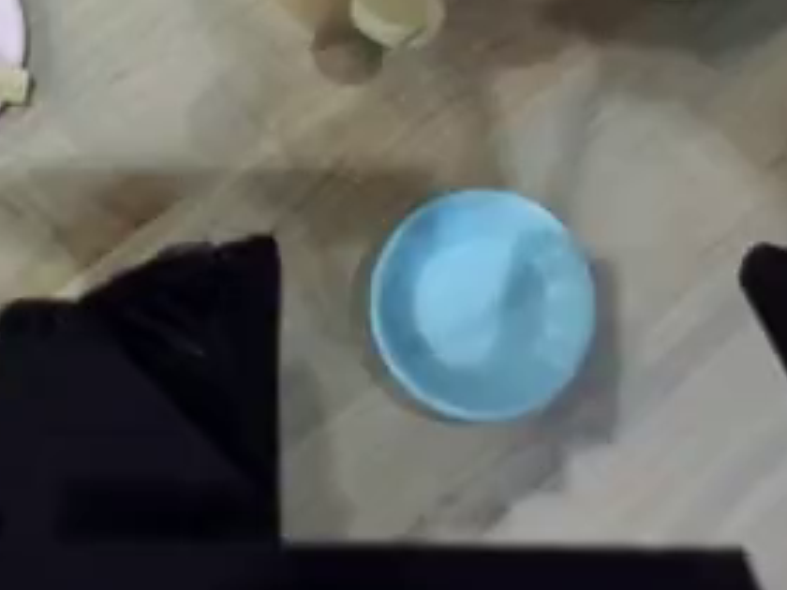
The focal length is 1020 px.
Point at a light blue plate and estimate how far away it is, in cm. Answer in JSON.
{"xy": [482, 302], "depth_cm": 35.8}
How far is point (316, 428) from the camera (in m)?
0.351
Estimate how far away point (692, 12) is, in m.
0.382
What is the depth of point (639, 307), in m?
0.369
